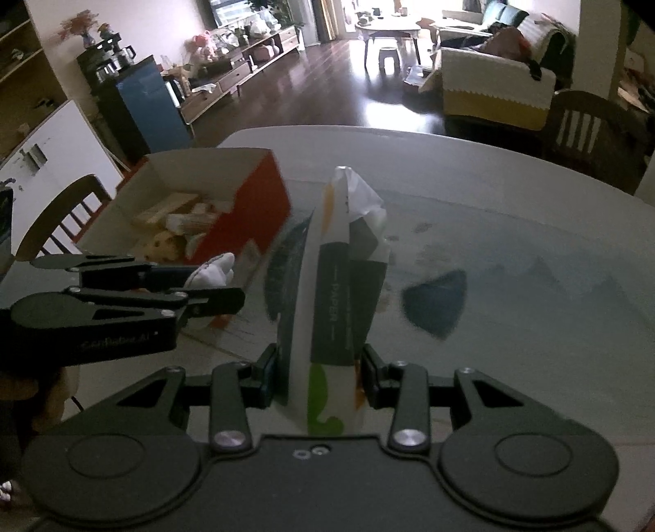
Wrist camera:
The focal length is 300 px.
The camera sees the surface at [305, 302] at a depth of 98 millimetres.
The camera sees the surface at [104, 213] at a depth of 397 millimetres.
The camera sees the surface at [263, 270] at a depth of 383 millimetres.
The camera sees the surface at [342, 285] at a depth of 94 millimetres.
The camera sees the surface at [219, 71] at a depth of 2318 millimetres.
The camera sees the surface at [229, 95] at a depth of 2709 millimetres.
